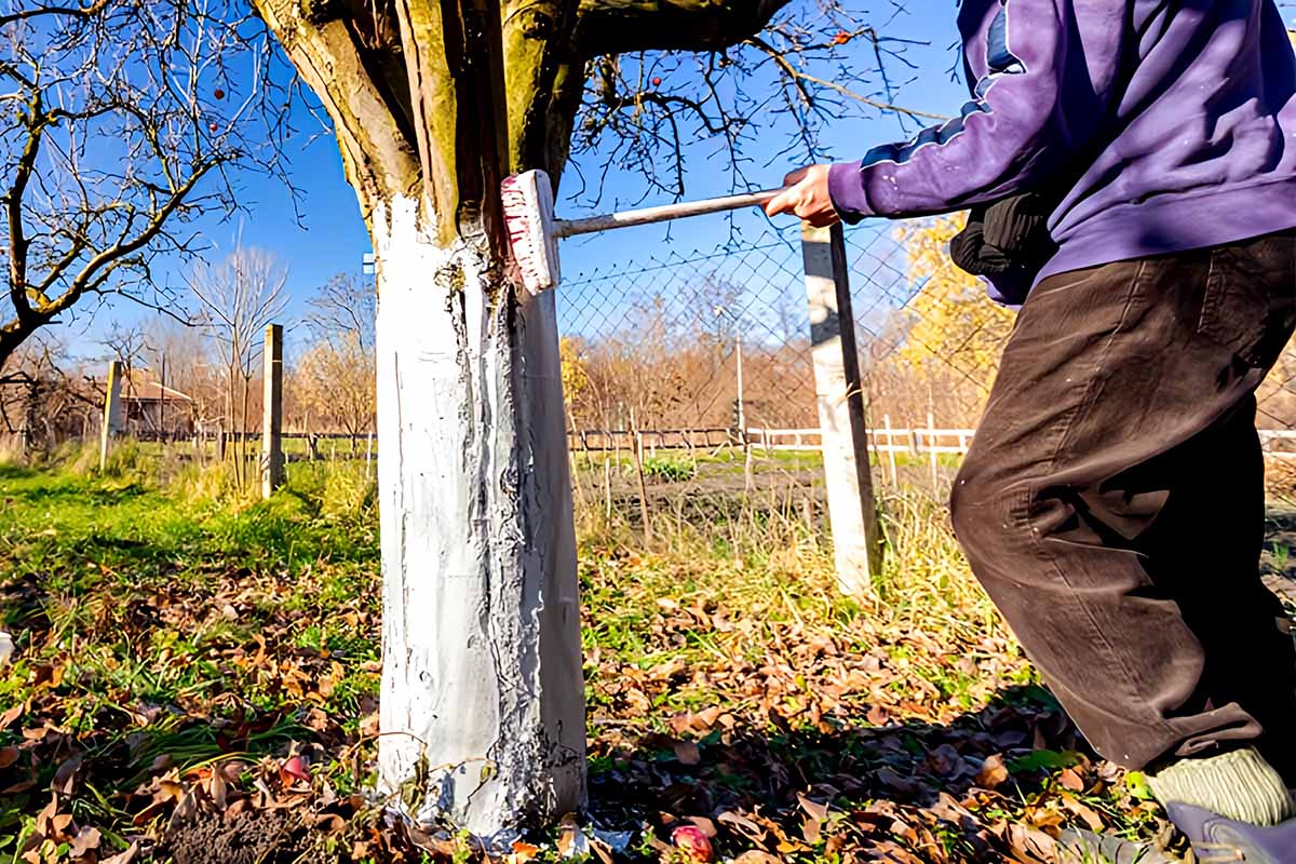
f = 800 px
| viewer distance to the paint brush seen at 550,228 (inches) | 52.0 |
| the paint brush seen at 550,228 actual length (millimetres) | 450 |
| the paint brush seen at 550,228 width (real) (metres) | 0.184 |
